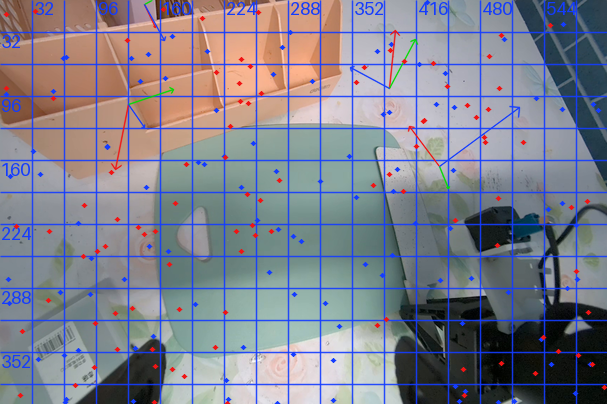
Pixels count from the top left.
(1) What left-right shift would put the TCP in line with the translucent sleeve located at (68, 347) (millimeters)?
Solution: left 176 mm
